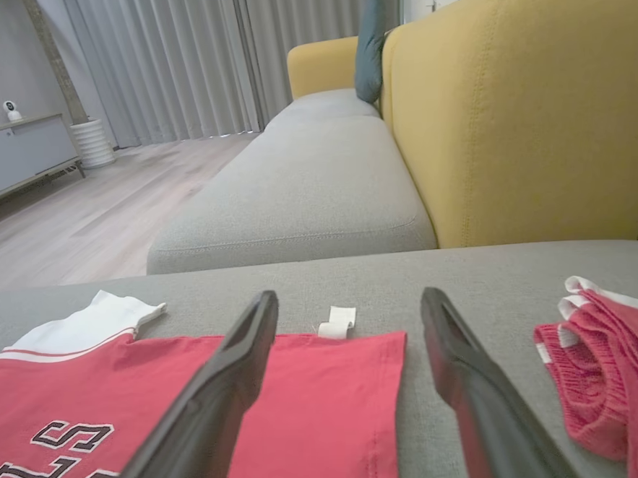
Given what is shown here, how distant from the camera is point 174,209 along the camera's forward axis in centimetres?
194.9

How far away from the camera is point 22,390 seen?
0.32 metres

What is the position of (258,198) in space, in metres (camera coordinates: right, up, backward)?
(-0.124, 0.081, -0.757)

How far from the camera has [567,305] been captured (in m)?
0.25

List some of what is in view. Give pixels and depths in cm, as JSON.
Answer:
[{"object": "jersey", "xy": [315, 388], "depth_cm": 26.8}, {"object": "yellow backrest", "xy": [532, 114], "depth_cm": 46.3}]

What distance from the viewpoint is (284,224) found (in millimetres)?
671

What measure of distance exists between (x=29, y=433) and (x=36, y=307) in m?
0.27

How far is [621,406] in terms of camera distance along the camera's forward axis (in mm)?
174

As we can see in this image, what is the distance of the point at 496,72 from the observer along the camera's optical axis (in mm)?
461

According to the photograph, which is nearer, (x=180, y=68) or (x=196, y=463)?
(x=196, y=463)

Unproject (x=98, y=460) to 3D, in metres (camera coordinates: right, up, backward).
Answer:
(-0.159, -0.159, -0.249)

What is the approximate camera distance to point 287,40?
3.44m

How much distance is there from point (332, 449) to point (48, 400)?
0.842 feet

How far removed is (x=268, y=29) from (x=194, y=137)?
50.11 inches

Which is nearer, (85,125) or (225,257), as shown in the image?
(225,257)

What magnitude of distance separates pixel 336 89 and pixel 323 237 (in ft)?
7.56

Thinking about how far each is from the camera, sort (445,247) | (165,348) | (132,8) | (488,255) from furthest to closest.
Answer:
(132,8)
(445,247)
(488,255)
(165,348)

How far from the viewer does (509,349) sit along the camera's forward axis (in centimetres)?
27.6
